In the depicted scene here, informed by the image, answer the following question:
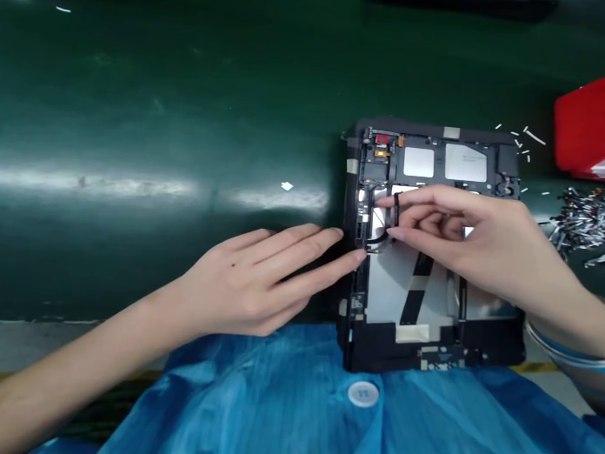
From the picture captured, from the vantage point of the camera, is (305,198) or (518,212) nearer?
(518,212)

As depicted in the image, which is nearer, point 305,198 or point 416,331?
point 416,331

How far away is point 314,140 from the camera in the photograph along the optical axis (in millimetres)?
251

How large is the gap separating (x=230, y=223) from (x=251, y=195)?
37 millimetres

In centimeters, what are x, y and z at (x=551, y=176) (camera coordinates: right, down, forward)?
(29.4, -7.8, 28.8)

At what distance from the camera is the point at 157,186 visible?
0.792ft

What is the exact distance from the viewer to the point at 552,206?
0.29 m

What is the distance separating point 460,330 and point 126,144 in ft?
1.13

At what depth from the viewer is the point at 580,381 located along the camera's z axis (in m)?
0.23

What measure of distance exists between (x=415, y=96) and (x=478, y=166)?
0.427 ft

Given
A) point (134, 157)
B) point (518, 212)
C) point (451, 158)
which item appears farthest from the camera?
point (134, 157)

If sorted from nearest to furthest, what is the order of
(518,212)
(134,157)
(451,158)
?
(518,212)
(451,158)
(134,157)

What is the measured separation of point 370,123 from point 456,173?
0.09 m

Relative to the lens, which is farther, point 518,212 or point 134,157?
point 134,157

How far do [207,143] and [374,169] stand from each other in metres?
0.16

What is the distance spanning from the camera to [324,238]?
0.18 metres

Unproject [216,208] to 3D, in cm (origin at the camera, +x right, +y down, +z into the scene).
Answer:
(-7.6, -2.3, 24.6)

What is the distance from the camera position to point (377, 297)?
0.699 feet

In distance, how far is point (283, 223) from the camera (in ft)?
0.84

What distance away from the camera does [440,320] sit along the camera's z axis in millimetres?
225

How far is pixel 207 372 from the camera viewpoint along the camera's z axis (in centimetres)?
26.1

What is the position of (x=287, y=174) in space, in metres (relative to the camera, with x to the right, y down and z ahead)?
(-0.014, -0.067, 0.253)

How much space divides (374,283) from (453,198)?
0.10m
